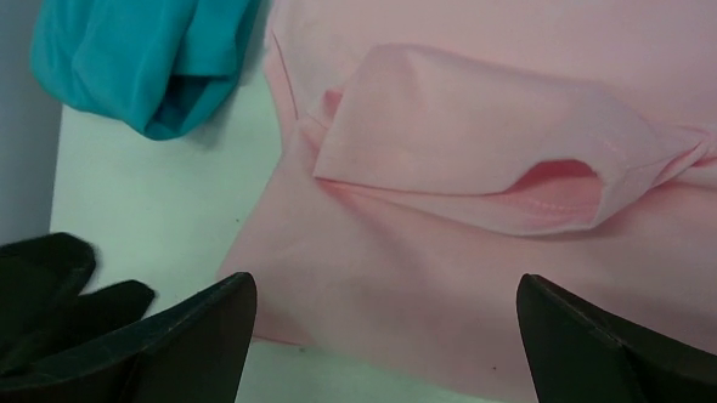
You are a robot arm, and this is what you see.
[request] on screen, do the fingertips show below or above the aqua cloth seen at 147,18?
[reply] below
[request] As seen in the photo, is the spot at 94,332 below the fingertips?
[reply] yep
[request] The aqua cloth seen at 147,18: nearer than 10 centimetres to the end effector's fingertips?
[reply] nope
